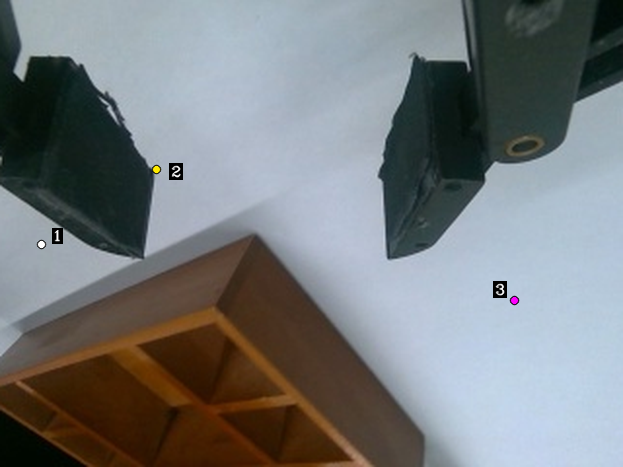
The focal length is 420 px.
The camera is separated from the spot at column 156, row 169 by 20 centimeters.
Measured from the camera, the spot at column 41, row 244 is 26 centimeters away.
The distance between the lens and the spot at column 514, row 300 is 20 centimeters.
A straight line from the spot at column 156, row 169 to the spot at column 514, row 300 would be 18 centimeters long.
